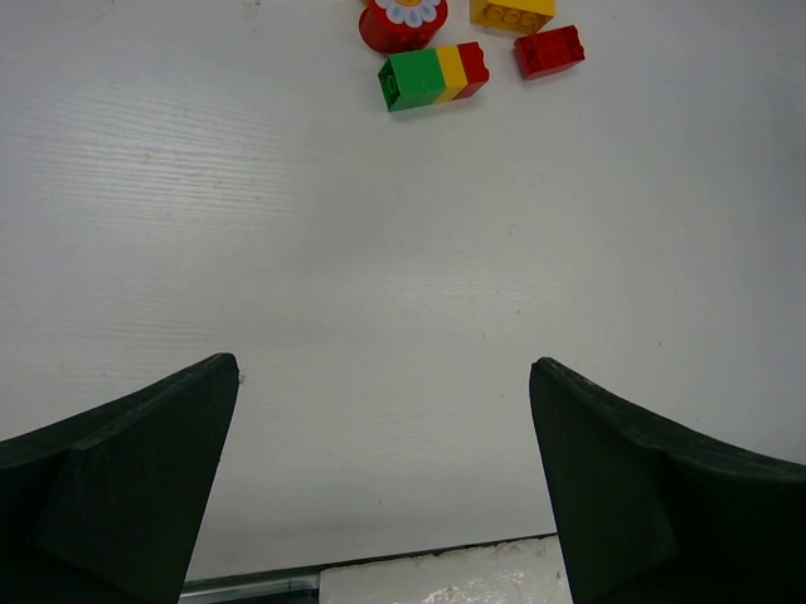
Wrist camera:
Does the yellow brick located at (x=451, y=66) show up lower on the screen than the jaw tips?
No.
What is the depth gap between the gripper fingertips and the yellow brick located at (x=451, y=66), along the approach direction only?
Approximately 29.7 cm.
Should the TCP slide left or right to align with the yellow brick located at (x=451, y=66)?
right
